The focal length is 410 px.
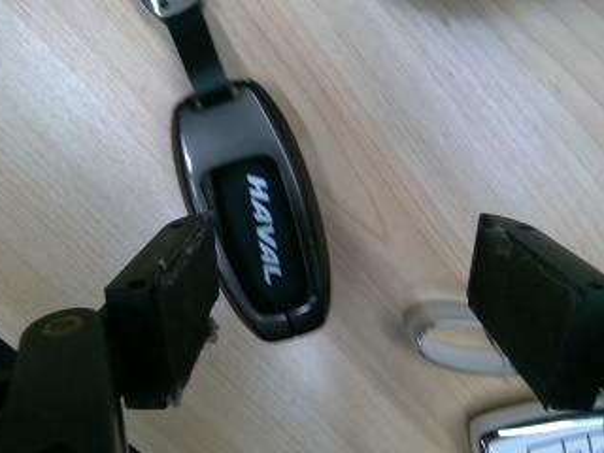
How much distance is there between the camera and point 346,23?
135 millimetres

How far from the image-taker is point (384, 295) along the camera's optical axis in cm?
15.8

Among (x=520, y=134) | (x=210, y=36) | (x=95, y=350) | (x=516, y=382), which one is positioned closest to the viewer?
(x=95, y=350)

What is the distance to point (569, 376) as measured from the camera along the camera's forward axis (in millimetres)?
69

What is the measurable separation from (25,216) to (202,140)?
75mm

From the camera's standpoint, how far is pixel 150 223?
0.149m

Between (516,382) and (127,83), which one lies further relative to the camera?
(516,382)

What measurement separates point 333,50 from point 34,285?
5.40 inches

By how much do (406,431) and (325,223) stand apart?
9.7 centimetres

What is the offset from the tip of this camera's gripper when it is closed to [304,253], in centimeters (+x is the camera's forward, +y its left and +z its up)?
(2.4, 1.0, -0.3)

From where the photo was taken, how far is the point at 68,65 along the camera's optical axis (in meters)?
0.136

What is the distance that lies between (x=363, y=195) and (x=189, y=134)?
64 mm

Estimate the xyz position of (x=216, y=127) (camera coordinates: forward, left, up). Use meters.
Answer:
(0.125, 0.026, 0.030)

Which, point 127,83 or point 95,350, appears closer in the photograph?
point 95,350

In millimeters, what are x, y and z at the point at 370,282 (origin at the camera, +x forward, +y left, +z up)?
(157, -26, -21)

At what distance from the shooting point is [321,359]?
0.164 m

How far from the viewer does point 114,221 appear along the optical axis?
149 mm

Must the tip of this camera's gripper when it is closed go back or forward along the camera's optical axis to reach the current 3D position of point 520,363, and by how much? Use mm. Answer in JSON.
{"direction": "back", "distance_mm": 32}

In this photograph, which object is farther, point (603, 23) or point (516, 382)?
point (516, 382)

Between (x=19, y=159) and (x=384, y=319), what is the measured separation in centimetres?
14.4

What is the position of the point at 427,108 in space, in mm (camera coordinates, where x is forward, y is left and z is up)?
(142, -44, 41)

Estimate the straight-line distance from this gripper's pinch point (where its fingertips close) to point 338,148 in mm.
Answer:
47

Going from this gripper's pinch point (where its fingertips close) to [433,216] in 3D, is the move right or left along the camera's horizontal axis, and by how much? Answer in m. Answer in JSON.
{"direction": "right", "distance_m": 0.037}

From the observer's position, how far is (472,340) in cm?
16.4

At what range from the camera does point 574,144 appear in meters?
0.146

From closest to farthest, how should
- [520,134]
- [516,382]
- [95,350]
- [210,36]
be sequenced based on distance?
[95,350], [210,36], [520,134], [516,382]

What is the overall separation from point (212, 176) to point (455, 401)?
0.135 metres
